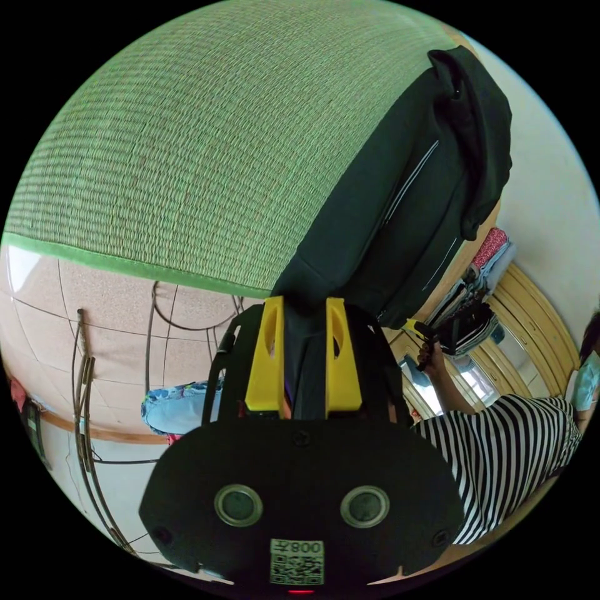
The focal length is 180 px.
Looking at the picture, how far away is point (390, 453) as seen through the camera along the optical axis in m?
0.04

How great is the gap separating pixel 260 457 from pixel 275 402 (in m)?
0.02

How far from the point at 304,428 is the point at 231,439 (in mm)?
25

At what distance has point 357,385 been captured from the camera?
6.8cm

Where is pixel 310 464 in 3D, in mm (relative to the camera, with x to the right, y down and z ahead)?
(2, 47, 40)

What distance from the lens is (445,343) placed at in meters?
0.96

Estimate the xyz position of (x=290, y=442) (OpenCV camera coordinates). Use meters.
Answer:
(-0.004, 0.042, 0.045)

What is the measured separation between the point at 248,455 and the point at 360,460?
35 mm

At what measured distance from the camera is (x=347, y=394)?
2.57 inches

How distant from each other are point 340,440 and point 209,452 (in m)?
0.04

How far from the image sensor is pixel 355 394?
0.214 ft

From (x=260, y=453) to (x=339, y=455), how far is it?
24mm

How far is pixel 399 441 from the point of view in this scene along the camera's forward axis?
43 mm

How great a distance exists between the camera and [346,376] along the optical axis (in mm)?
72

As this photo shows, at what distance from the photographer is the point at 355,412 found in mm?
61

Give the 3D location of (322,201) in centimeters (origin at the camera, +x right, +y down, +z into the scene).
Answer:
(2.1, -12.2, 18.3)

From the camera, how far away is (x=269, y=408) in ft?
0.20
